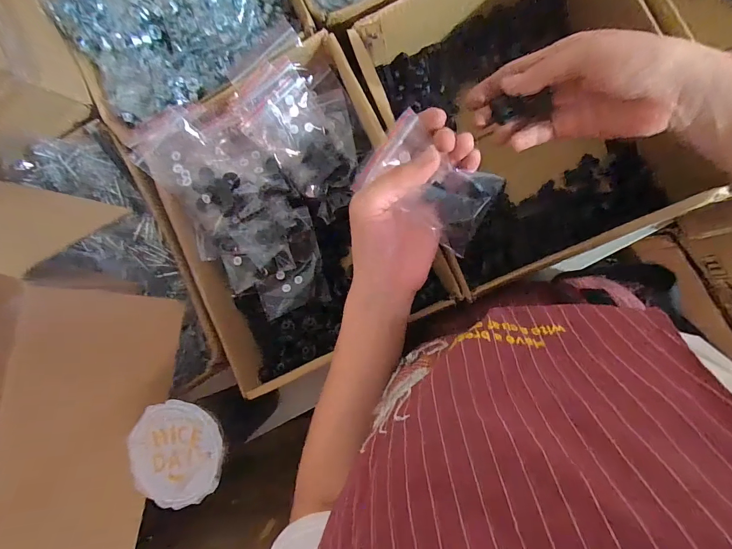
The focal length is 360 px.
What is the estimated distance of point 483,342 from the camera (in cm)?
24.3

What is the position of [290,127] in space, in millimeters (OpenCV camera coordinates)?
(-87, -169, 419)

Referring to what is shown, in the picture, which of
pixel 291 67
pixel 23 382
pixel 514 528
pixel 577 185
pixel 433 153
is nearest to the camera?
pixel 514 528

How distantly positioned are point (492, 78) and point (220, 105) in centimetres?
28.1

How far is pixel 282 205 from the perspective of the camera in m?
0.427

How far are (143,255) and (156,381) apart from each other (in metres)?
0.169

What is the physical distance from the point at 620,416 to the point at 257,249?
35.9cm

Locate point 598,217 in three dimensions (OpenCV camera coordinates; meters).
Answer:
(0.264, -0.065, 0.413)

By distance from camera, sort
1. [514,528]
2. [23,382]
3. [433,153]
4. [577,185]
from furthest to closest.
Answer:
1. [577,185]
2. [23,382]
3. [433,153]
4. [514,528]

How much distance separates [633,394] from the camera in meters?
0.186

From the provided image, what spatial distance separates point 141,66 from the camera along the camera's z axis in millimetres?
427

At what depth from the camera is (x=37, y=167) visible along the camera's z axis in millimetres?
429

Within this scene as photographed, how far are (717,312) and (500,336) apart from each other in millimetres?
762

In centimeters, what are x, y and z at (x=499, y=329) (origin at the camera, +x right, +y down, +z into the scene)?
(9.3, 3.8, 25.3)

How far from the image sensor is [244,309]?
43.7 cm

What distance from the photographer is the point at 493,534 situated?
7.50 inches

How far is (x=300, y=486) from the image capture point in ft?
1.121

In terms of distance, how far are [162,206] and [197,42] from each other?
0.625ft

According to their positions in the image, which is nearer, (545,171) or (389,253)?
(389,253)

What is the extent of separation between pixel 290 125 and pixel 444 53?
207 mm

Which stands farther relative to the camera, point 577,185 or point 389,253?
point 577,185

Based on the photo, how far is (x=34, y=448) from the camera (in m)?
0.316
